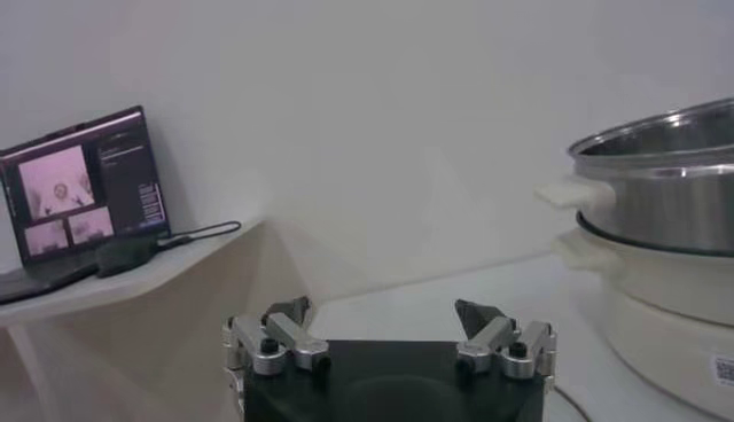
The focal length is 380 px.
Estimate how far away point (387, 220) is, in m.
0.70
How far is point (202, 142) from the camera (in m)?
0.72
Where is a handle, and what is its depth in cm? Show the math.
Pixel: (577, 193)
Edges: (536, 189), (615, 196)
Size in the image = √((615 - 536)² + (196 - 189)²) = 79 px
Real size ≈ 7.2 cm
Distance = focal length · real size / size in the image = 380 · 7.2 / 79 = 34.6 cm
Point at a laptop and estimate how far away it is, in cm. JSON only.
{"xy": [80, 174], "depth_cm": 74.1}
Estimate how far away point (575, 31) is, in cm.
60.2
